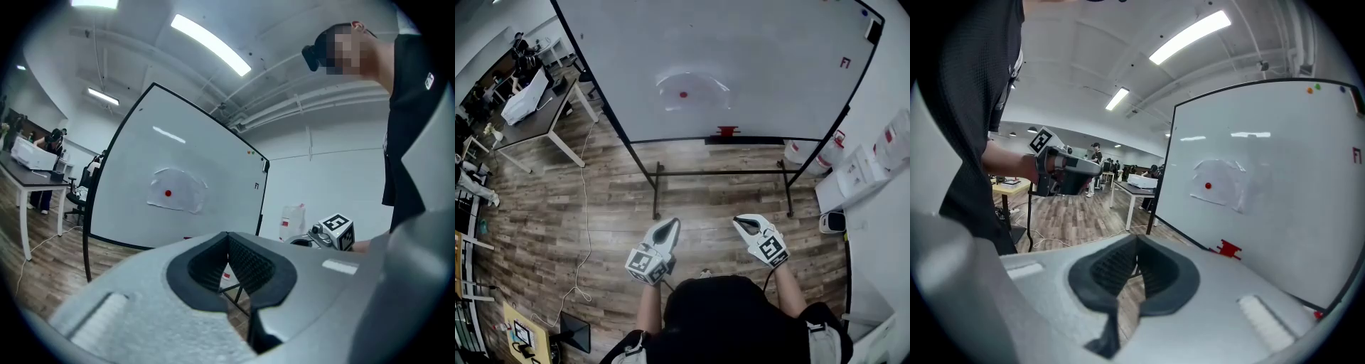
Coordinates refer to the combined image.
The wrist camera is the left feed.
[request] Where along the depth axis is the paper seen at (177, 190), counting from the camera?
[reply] 0.57m
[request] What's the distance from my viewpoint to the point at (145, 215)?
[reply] 0.46m
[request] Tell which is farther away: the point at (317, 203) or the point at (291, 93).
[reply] the point at (291, 93)
